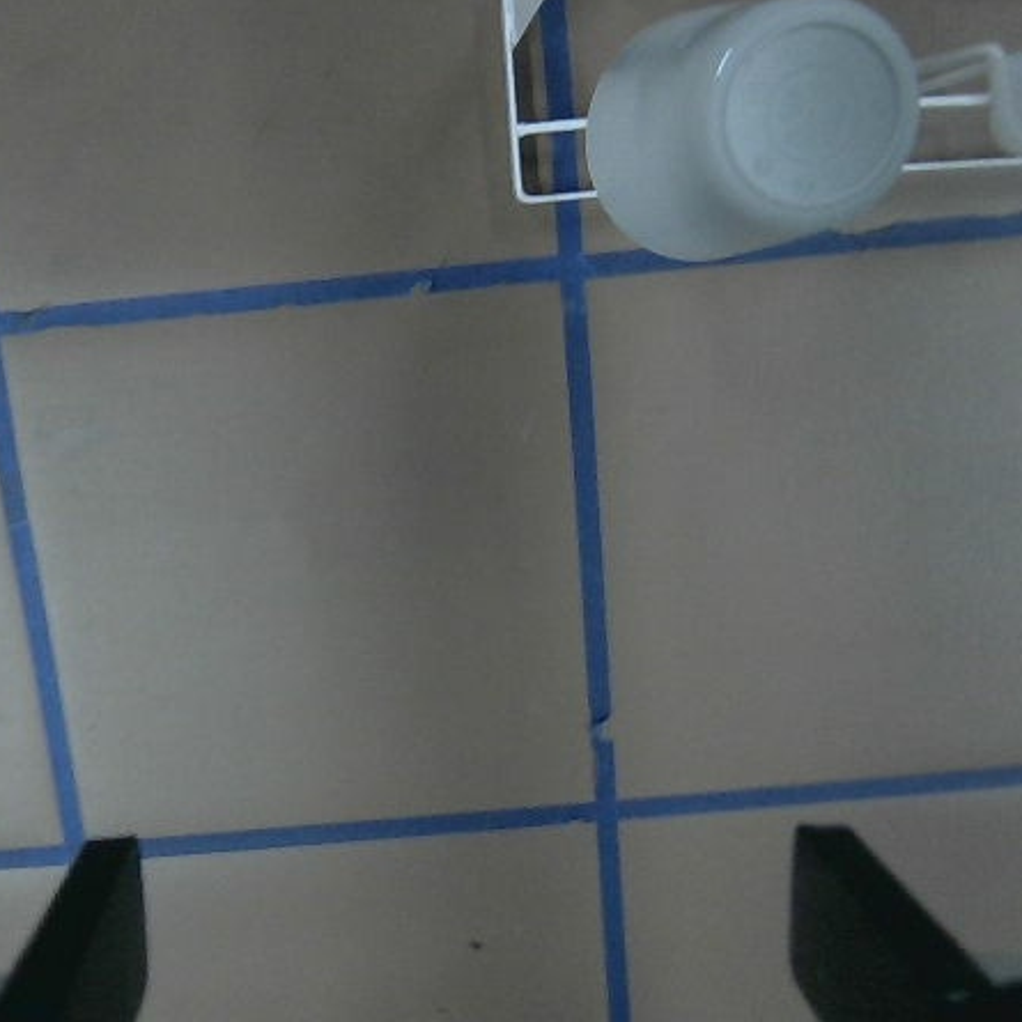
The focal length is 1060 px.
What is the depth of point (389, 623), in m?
0.454
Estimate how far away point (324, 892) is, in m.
0.482
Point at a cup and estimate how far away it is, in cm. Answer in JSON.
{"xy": [752, 125], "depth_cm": 25.6}
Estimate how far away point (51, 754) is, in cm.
47.0
